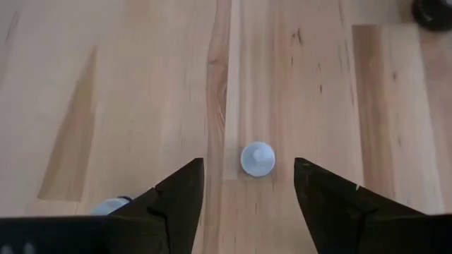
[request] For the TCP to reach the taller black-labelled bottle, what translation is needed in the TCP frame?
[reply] right: 12.5 centimetres, up: 7.5 centimetres and forward: 7.4 centimetres
